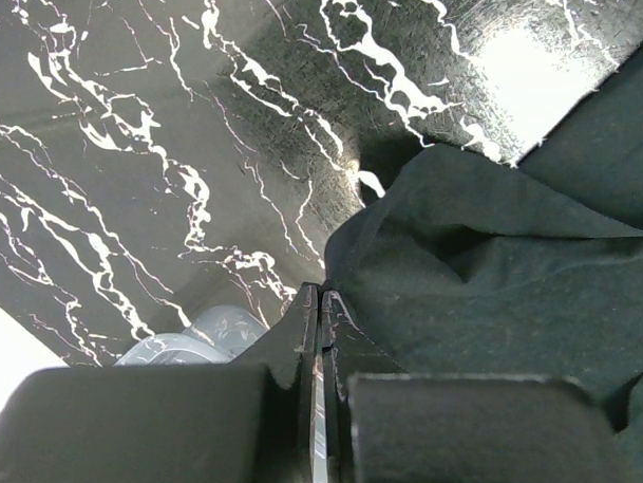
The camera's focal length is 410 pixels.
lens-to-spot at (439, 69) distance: 23.6 centimetres
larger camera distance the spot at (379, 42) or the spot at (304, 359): The spot at (379, 42)
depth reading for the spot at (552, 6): 21.4 centimetres
